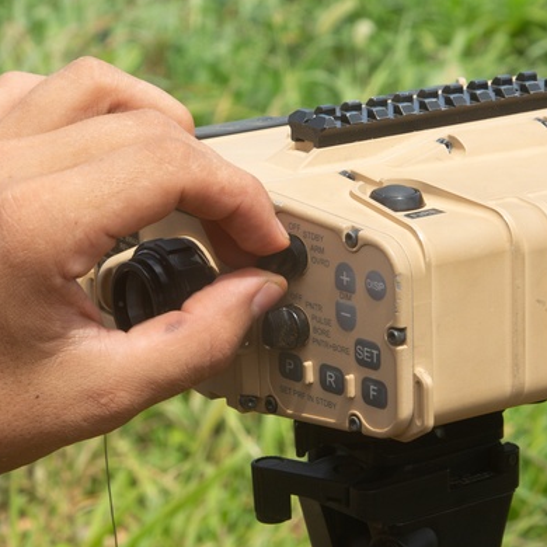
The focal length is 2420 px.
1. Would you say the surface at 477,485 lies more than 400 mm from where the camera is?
Yes
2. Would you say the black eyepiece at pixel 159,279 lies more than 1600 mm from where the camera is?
No
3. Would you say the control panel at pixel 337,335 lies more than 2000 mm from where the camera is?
No
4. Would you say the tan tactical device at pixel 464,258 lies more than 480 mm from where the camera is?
Yes
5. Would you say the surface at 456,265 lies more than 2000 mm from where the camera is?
No
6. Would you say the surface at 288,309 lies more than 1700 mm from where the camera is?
No
